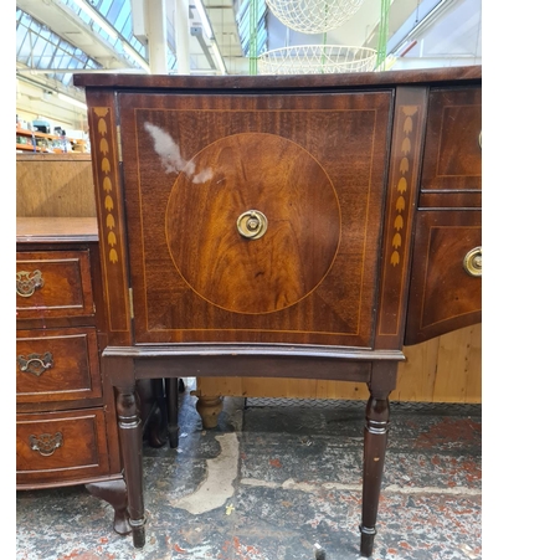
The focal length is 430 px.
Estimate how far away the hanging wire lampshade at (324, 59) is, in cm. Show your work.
Edges: (257, 60), (376, 60)
Physical span: about 36.4 cm
Span in pixels = 376 - 257 = 119 px
Depth = focal length * physical span / span in pixels = 430 * 36.4 / 119 = 131.5 cm
